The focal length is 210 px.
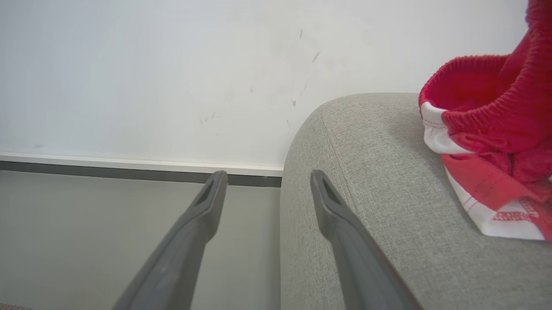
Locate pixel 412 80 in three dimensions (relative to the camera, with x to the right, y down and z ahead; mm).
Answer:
(274, -184, 411)

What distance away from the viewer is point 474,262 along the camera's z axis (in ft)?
0.327

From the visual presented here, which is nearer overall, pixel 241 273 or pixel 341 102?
pixel 341 102

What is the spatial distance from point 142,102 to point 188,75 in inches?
5.18

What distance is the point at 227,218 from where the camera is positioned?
52.1cm

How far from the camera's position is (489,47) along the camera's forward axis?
1.196 feet

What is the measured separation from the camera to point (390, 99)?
25.3 centimetres

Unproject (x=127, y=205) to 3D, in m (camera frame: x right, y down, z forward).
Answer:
(-0.383, 0.087, 0.525)

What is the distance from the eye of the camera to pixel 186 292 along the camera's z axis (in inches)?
2.64

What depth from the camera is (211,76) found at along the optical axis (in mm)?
419

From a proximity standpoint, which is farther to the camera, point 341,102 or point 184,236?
point 341,102

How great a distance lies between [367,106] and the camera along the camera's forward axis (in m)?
0.242

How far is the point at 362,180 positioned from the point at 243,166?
42.3cm

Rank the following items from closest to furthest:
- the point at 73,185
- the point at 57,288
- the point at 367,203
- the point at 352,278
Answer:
the point at 352,278 → the point at 367,203 → the point at 57,288 → the point at 73,185

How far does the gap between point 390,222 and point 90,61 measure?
58.2 cm

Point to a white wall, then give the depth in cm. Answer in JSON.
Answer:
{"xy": [172, 77], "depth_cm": 42.1}

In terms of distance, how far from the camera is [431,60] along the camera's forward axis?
0.386 m

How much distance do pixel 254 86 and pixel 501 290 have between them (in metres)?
0.438
